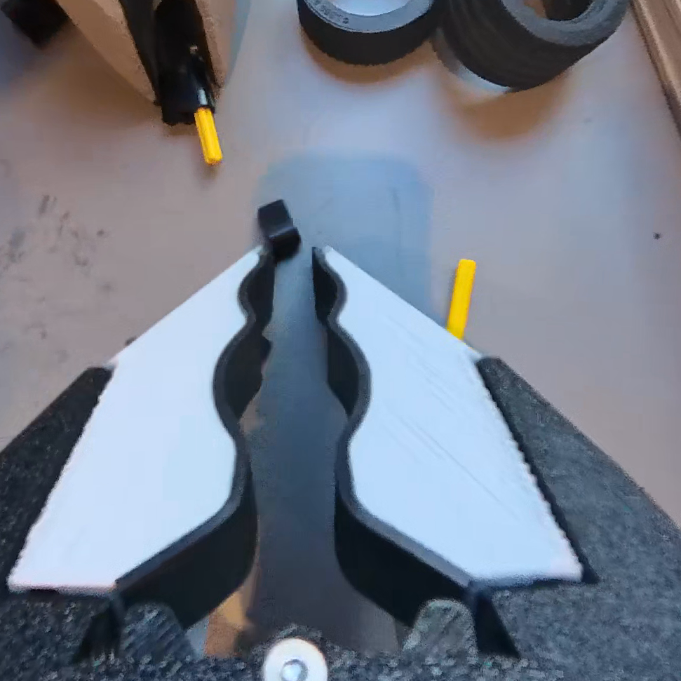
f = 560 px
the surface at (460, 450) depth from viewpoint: 8cm.
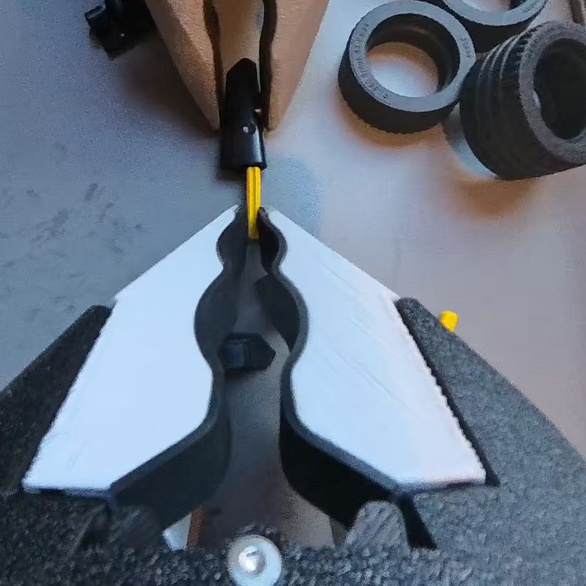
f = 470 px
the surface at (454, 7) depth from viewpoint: 16cm.
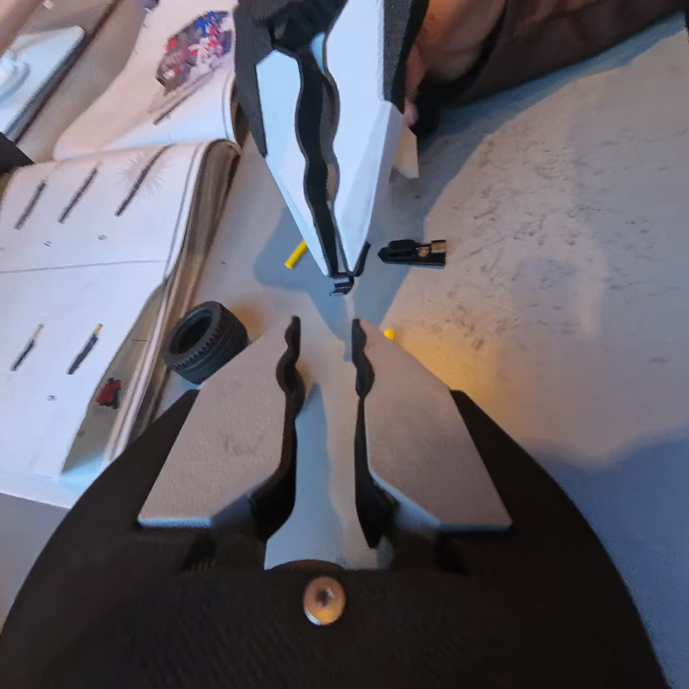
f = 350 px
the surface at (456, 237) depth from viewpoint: 21cm.
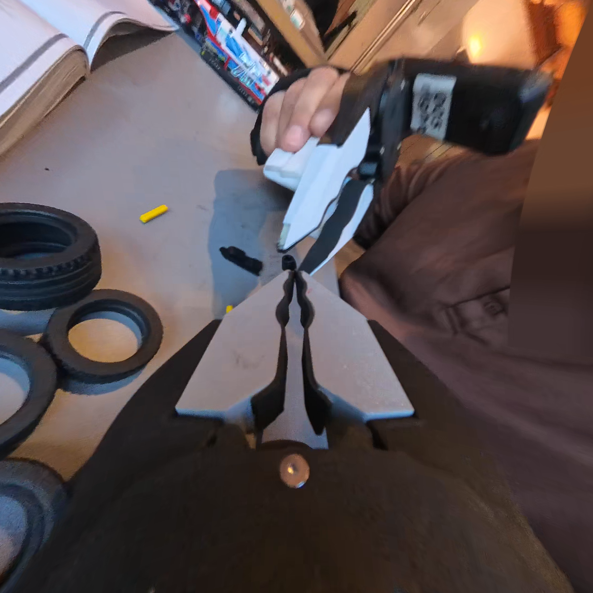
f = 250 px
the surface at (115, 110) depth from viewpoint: 19cm.
